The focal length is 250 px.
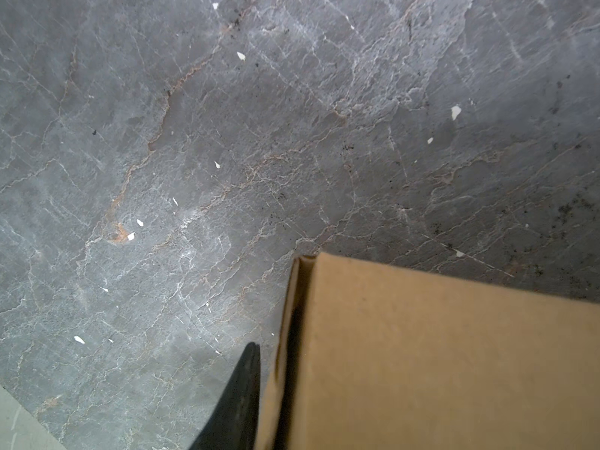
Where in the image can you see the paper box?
(467,370)

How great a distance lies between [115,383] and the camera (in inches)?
9.45

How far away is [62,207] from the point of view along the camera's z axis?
0.560 feet

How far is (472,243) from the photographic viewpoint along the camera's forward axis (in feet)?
0.524

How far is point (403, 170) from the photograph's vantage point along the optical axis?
0.478 feet

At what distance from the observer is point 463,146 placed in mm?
139

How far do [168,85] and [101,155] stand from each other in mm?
66

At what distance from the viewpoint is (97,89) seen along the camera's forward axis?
13.8 centimetres

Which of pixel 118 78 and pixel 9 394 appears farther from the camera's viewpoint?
pixel 9 394

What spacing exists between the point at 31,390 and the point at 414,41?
1.470 ft

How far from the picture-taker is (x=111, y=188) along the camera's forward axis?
0.531 ft

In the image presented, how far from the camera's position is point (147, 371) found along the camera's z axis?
0.229 meters

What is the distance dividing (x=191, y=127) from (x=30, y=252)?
0.577 feet

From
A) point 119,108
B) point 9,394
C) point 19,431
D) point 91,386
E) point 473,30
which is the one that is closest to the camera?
point 473,30

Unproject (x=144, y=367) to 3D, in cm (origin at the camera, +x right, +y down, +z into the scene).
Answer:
(-14.3, 12.2, 22.7)

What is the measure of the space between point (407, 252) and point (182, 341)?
189 mm

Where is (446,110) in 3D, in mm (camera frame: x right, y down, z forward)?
(74, -55, 133)

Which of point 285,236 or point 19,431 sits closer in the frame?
point 285,236
